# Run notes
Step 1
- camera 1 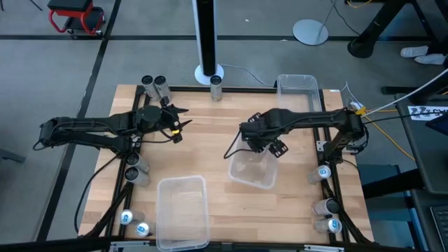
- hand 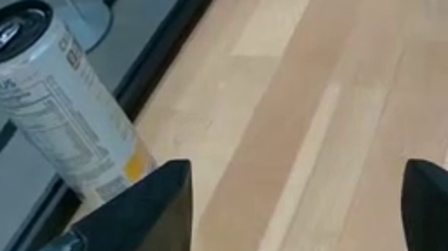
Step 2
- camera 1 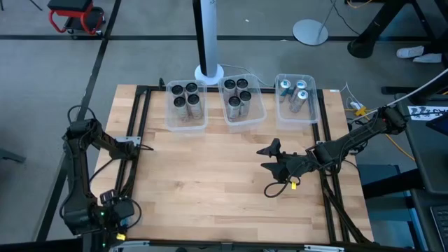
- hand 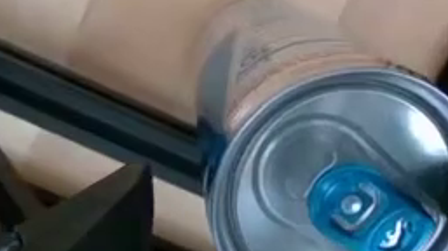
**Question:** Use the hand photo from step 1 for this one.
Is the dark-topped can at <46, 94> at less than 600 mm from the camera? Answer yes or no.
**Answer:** Yes

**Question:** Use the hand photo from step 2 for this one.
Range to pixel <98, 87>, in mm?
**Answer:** 234

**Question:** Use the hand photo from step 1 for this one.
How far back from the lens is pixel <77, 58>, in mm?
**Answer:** 320

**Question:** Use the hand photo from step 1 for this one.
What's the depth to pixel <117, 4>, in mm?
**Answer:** 2256

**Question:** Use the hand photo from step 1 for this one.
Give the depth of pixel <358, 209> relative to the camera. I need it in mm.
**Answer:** 348

